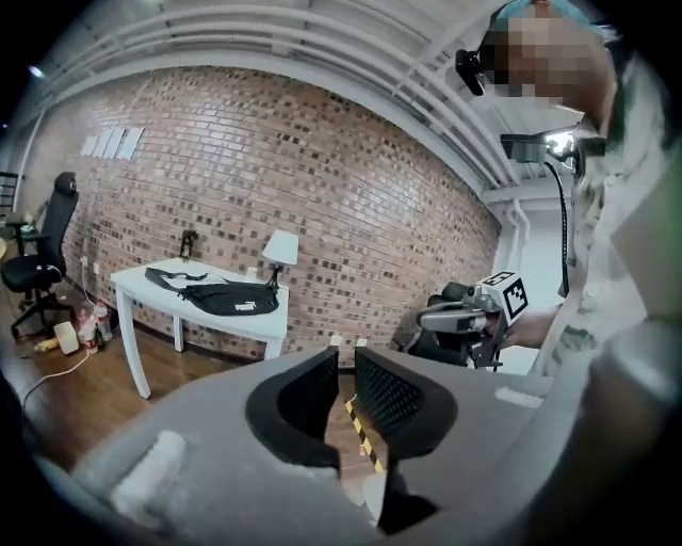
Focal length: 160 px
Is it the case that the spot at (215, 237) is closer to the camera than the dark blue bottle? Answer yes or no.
I can't see the dark blue bottle here.
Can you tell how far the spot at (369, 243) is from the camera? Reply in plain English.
Approximately 48.9 inches.
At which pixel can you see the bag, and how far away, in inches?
(230, 299), 21.5 inches
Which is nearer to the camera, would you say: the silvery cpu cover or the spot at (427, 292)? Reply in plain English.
I don't see any silvery cpu cover in this image.
